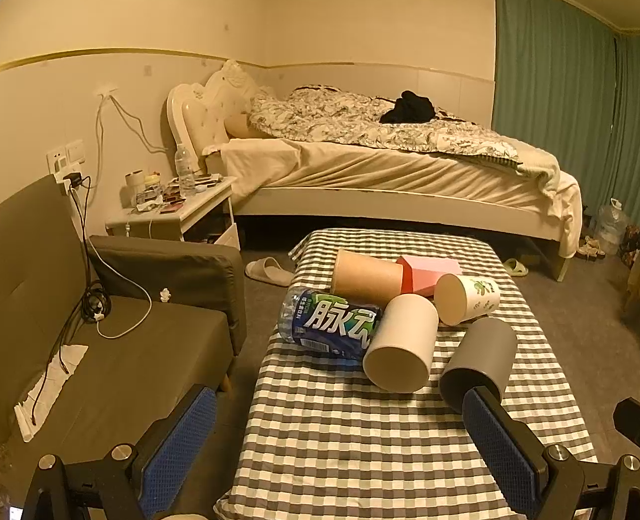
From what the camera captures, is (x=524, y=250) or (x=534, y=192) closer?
(x=534, y=192)

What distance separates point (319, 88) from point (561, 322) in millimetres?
2114

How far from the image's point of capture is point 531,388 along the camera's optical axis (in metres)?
0.29

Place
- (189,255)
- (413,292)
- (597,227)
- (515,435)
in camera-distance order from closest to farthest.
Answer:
(515,435)
(413,292)
(189,255)
(597,227)

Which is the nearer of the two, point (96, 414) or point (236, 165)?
point (96, 414)

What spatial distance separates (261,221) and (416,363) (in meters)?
1.59

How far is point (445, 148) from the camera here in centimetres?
125.1

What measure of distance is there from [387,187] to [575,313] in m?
1.17

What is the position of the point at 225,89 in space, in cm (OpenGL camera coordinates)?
(-60.2, 109.9, -166.2)

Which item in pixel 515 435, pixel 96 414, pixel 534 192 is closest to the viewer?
pixel 515 435

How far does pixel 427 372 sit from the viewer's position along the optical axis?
27.3cm

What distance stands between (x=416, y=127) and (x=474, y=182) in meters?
0.43

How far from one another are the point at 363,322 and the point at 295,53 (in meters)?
2.85

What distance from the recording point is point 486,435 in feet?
0.26

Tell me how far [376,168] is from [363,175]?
6.7 centimetres

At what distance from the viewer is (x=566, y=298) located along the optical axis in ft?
4.11

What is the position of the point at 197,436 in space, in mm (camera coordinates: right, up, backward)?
(-43, -59, -86)

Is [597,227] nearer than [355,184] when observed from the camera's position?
No

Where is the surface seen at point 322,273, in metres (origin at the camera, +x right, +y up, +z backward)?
(0.005, -0.022, -0.512)

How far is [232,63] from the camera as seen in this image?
176.4 cm

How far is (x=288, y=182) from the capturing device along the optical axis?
141.4 centimetres

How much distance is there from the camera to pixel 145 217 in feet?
3.17

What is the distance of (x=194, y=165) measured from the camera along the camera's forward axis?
1.42 metres
